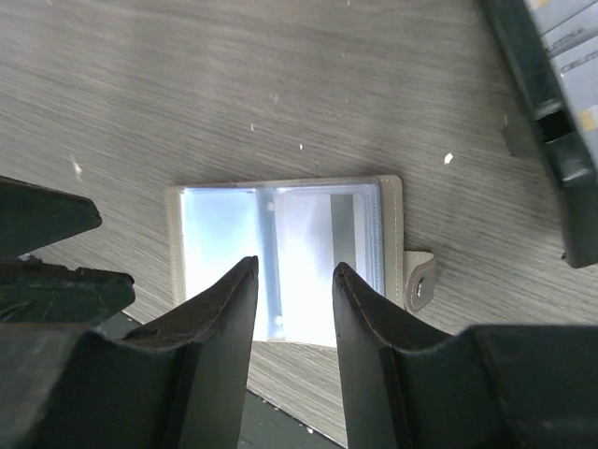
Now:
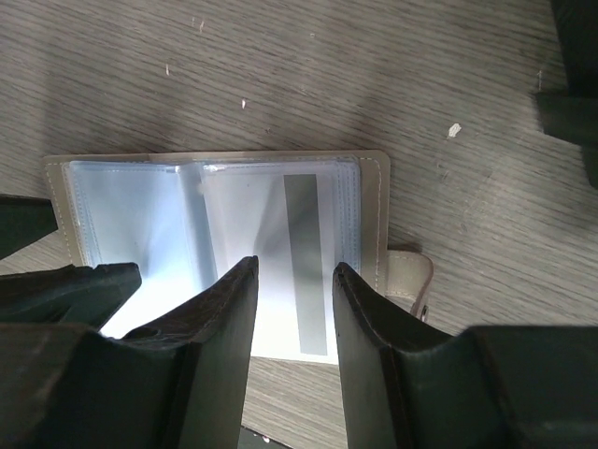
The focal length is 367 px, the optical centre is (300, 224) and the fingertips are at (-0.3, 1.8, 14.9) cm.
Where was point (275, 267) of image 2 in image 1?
[321, 268]
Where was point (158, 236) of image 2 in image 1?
[236, 242]
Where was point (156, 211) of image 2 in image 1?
[236, 223]
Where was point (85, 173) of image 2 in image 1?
[191, 197]
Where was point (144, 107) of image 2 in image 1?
[234, 152]
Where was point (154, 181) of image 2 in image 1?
[237, 201]
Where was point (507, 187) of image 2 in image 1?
[492, 199]
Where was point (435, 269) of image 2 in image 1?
[443, 267]
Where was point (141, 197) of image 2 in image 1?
[227, 213]
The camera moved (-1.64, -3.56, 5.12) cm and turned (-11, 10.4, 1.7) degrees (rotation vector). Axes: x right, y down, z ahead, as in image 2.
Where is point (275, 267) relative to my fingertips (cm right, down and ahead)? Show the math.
In image 1: (321, 268)
Lens distortion: small
Without the rotation = (321, 268) rotated by (11, -10.4, -1.7) degrees = (254, 198)
Parallax in y = 198 - 267 = -69 px
Pixels from centre = 198 - 224 = -26 px
Depth = (focal length · move down - pixels from centre · move ahead) / parallax = (367 · (-3.56) - (-26) · 5.12) / (-69) = (-1306.52 - (-133.12)) / (-69) = -1173.4 / (-69) = 17.0 cm
Right of the camera = (x - centre x) · depth / focal length = (275 - 300) · 17.0 / 367 = -1.2 cm
Down from the camera = (y - centre y) · depth / focal length = (267 - 224) · 17.0 / 367 = 2.0 cm
Offset = (right, down, depth) - fingertips = (-1.2, 2.0, 17.0) - (-0.3, 1.8, 14.9) = (-0.9, 0.2, 2.1) cm
If I closed now, would that point be between the fingertips? maybe
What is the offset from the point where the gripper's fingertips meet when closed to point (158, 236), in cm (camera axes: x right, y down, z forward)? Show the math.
In image 1: (236, 242)
Lens distortion: small
Without the rotation = (236, 242) rotated by (11, -10.4, -1.7) degrees = (163, 173)
Parallax in y = 173 - 236 = -63 px
Pixels from centre = 173 - 224 = -51 px
Depth = (focal length · move down - pixels from centre · move ahead) / parallax = (367 · (-3.56) - (-51) · 5.12) / (-63) = (-1306.52 - (-261.12)) / (-63) = -1045.4 / (-63) = 16.6 cm
Right of the camera = (x - centre x) · depth / focal length = (158 - 300) · 16.6 / 367 = -6.4 cm
Down from the camera = (y - centre y) · depth / focal length = (236 - 224) · 16.6 / 367 = 0.5 cm
Offset = (right, down, depth) - fingertips = (-6.4, 0.5, 16.6) - (-0.3, 1.8, 14.9) = (-6.1, -1.3, 1.7) cm
If I closed now, would that point be between the fingertips? no
